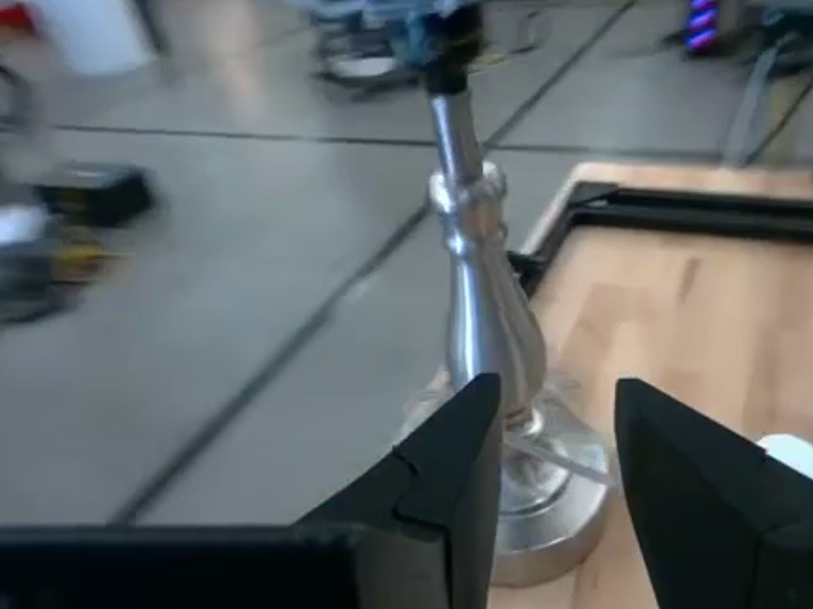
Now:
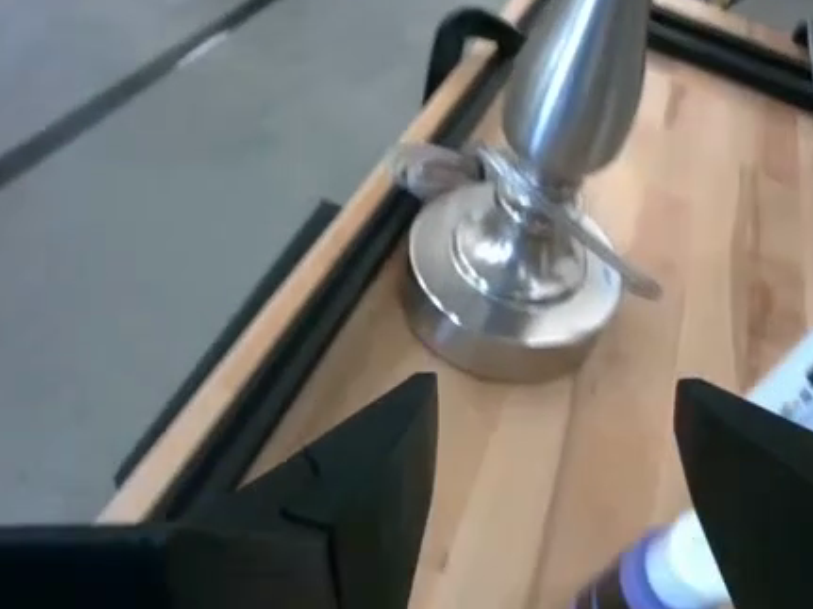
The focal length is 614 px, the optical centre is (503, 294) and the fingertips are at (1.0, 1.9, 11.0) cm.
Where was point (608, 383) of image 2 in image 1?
[609, 575]
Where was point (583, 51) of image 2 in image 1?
[480, 323]
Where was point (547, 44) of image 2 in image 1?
[456, 319]
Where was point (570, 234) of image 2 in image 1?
[537, 449]
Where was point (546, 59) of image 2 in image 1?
[459, 332]
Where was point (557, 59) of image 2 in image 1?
[465, 331]
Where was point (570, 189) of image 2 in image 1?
[522, 415]
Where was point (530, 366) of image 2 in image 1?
[532, 569]
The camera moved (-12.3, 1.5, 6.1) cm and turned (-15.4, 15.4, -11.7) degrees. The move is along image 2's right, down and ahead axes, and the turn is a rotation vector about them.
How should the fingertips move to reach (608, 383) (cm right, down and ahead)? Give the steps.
Match in image 1: (609, 575)
Lens distortion: small
Without the rotation = (609, 575) rotated by (15.4, -15.4, 11.7) degrees = (403, 392)
Shift in x = 403 - 608 = -205 px
Pixels from centre = 403 - 503 = -100 px
Depth = (focal length * move right - pixels from centre * move ahead) / shift = (614 * (-12.3) - (-100) * 6.1) / (-205) = (-7552.2 - (-610)) / (-205) = -6942.2 / (-205) = 33.9 cm
Right of the camera = (x - centre x) * depth / focal length = (608 - 503) * 33.9 / 614 = 5.8 cm
Down from the camera = (y - centre y) * depth / focal length = (383 - 294) * 33.9 / 614 = 4.9 cm
Offset = (right, down, depth) - fingertips = (5.8, 4.9, 33.9) - (1.0, 1.9, 11.0) = (4.8, 3.0, 22.9) cm
Between the fingers? no
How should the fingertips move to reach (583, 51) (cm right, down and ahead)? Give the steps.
Match in image 1: (480, 323)
Lens distortion: small
Without the rotation = (480, 323) rotated by (15.4, -15.4, 11.7) degrees = (318, 129)
Shift in x = 318 - 583 = -265 px
Pixels from centre = 318 - 503 = -185 px
Depth = (focal length * move right - pixels from centre * move ahead) / shift = (614 * (-12.3) - (-185) * 6.1) / (-265) = (-7552.2 - (-1128.5)) / (-265) = -6423.7 / (-265) = 24.2 cm
Right of the camera = (x - centre x) * depth / focal length = (583 - 503) * 24.2 / 614 = 3.2 cm
Down from the camera = (y - centre y) * depth / focal length = (51 - 294) * 24.2 / 614 = -9.6 cm
Offset = (right, down, depth) - fingertips = (3.2, -9.6, 24.2) - (1.0, 1.9, 11.0) = (2.2, -11.5, 13.2) cm
Between the fingers? no
